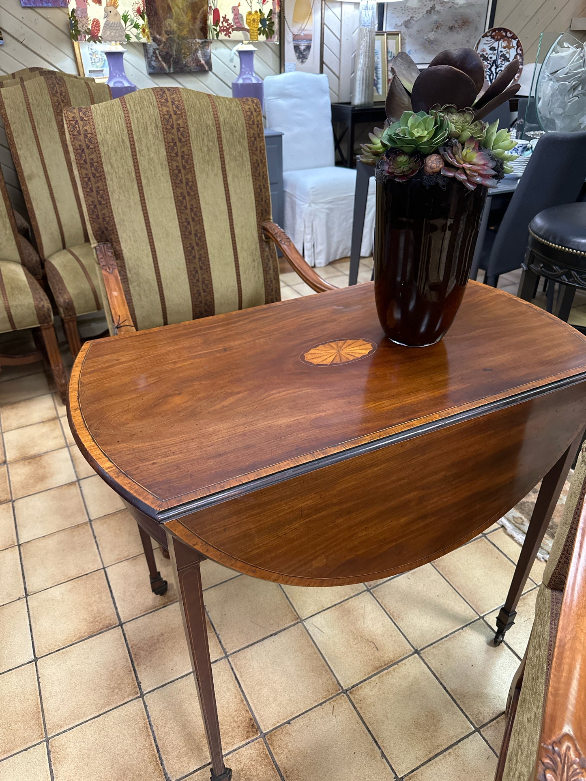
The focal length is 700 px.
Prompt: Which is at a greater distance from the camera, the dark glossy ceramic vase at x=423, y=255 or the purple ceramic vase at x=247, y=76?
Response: purple ceramic vase

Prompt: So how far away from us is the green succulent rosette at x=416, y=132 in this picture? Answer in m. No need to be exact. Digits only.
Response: 1.05

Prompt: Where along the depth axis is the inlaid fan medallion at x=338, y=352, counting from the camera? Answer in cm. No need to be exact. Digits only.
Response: 127

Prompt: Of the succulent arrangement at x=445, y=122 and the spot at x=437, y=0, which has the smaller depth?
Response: succulent arrangement at x=445, y=122

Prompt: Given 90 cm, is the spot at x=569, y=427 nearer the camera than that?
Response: no

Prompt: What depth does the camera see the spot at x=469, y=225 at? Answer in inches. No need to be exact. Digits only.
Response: 45

